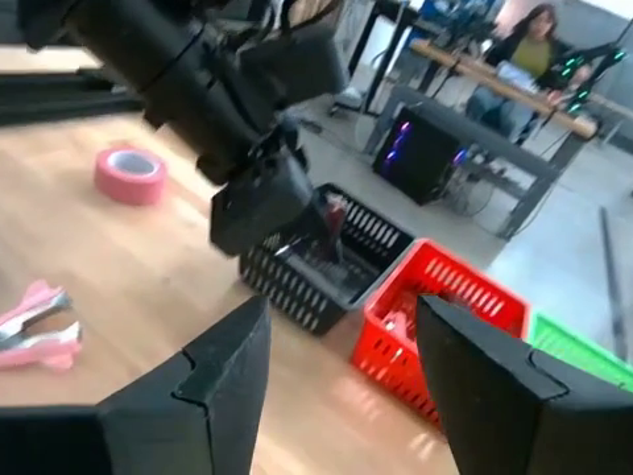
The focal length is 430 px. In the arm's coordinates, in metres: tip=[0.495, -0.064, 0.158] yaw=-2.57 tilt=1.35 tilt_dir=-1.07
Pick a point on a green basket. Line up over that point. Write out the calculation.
Green basket: pixel (551, 337)
Where the gripper would land: below the image
Gap right in the image ≈ 0.256 m
Gap up in the image ≈ 0.185 m
Image right, in the arm's axes = (cos(yaw), sin(yaw)) = (cos(-2.57), sin(-2.57)) = (-0.841, -0.541)
Image up, in the arm's axes = (-sin(yaw), cos(yaw)) = (0.541, -0.841)
Move = gap right × image right + gap up × image up = 0.256 × (-0.841, -0.541) + 0.185 × (0.541, -0.841) = (-0.115, -0.294) m
New position = tip + move = (0.495, -0.064) + (-0.115, -0.294) = (0.380, -0.358) m
Distance to move = √((-0.115)² + (-0.294)²) = 0.316 m
Lined up already (within 0.02 m)? 0.316 ≥ 0.02, so no
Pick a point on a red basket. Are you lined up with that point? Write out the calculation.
Red basket: pixel (430, 272)
Where the gripper would land: below the image
Gap right in the image ≈ 0.153 m
Gap up in the image ≈ 0.242 m
Image right, in the arm's axes = (cos(yaw), sin(yaw)) = (cos(-2.57), sin(-2.57)) = (-0.841, -0.541)
Image up, in the arm's axes = (-sin(yaw), cos(yaw)) = (0.541, -0.841)
Move = gap right × image right + gap up × image up = 0.153 × (-0.841, -0.541) + 0.242 × (0.541, -0.841) = (0.002, -0.286) m
New position = tip + move = (0.495, -0.064) + (0.002, -0.286) = (0.497, -0.350) m
Distance to move = √(0.002² + (-0.286)²) = 0.286 m
Lined up (within 0.02 m)? 0.286 ≥ 0.02, so no
